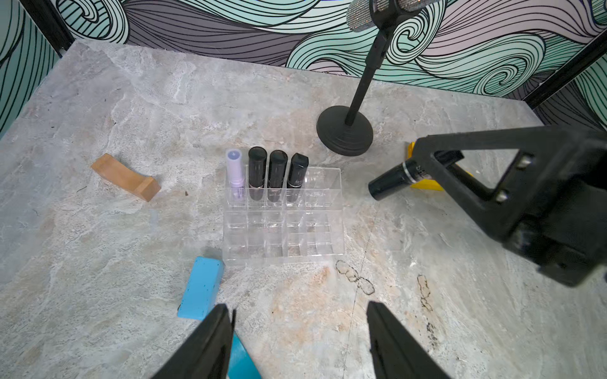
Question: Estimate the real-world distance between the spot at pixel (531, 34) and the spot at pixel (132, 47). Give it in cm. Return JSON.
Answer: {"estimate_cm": 89.7}

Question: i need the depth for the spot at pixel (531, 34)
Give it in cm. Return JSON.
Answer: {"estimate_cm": 51.2}

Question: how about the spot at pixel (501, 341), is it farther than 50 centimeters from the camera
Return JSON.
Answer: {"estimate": false}

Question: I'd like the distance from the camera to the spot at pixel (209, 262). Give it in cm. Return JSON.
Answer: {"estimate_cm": 23.8}

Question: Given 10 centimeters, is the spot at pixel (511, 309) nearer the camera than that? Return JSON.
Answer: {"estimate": false}

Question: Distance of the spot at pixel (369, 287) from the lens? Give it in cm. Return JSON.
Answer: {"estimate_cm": 28.8}

